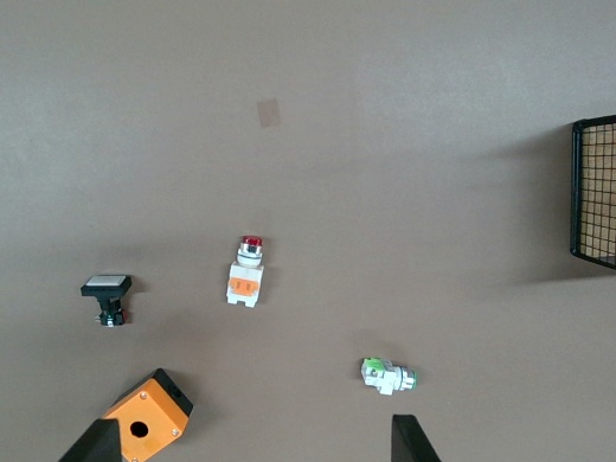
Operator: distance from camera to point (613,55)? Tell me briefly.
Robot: Looks like 20.8 in.
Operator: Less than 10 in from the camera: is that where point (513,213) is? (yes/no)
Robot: No
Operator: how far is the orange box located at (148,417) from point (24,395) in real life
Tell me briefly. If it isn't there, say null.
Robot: Approximately 7.7 in.
